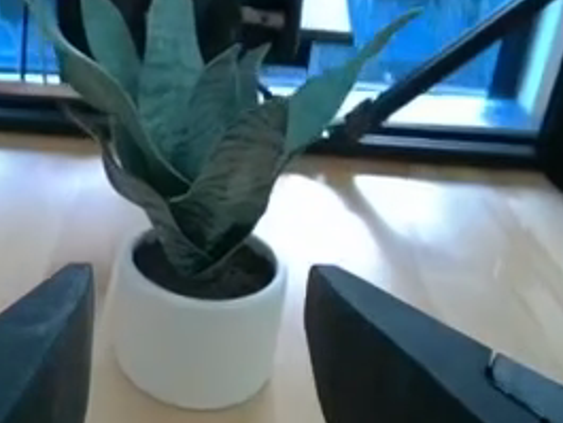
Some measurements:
(1) What's the depth to the surface at (132, 419)? Roughly is fine.
Solution: From the viewpoint of this photo, the surface at (132, 419) is 0.38 m away.
(2) Quick check: how far is the surface at (94, 45) from the surface at (168, 103)? Roughly is fine.
Solution: Between the surface at (94, 45) and the surface at (168, 103), the distance is 0.07 m.
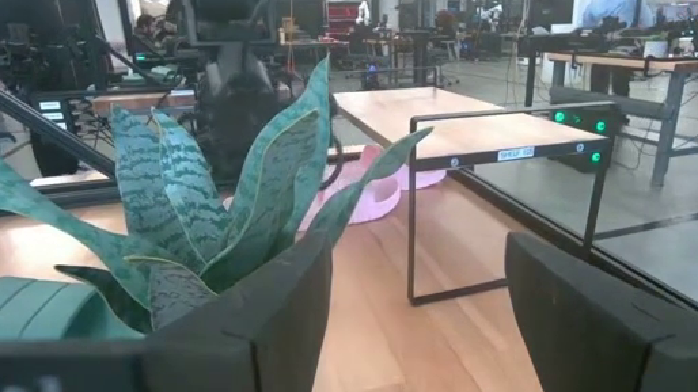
(3) What's the depth to the surface at (295, 143)? Roughly is fine.
Solution: From the viewpoint of this photo, the surface at (295, 143) is 0.15 m away.
(4) Quick check: how far is the surface at (295, 143) from the surface at (667, 193)? Roughly is fine.
Solution: Between the surface at (295, 143) and the surface at (667, 193), the distance is 3.51 m.
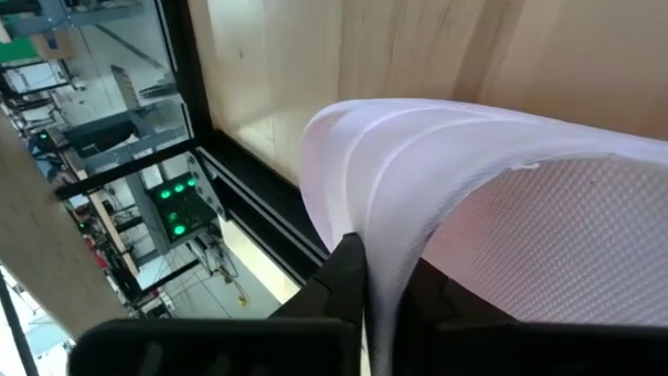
(5) What's the depth to the surface at (384, 58)? Roughly is fine.
Solution: From the viewpoint of this photo, the surface at (384, 58) is 0.16 m away.
(6) Quick check: how far is the surface at (384, 58) from the surface at (307, 307)? Roughly is fine.
Solution: Between the surface at (384, 58) and the surface at (307, 307), the distance is 0.13 m.
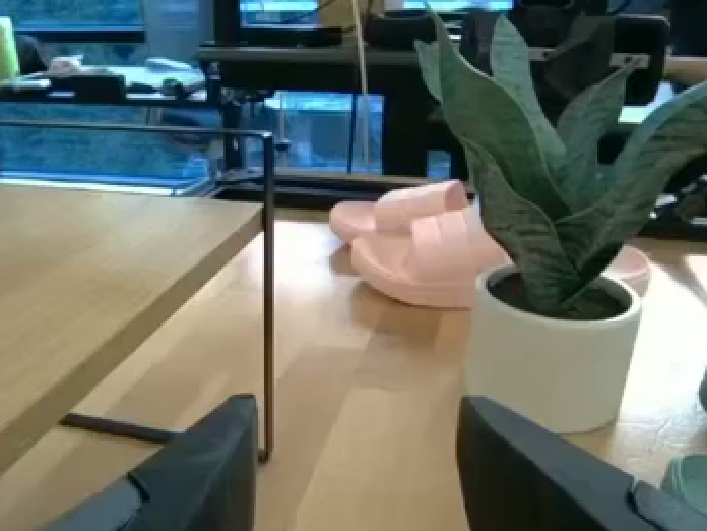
(7) What's the depth to the surface at (407, 145)? Roughly is fine.
Solution: From the viewpoint of this photo, the surface at (407, 145) is 1.18 m away.
(8) Quick check: how far is the surface at (407, 145) from the surface at (163, 245)? Roughly is fine.
Solution: Between the surface at (407, 145) and the surface at (163, 245), the distance is 0.95 m.
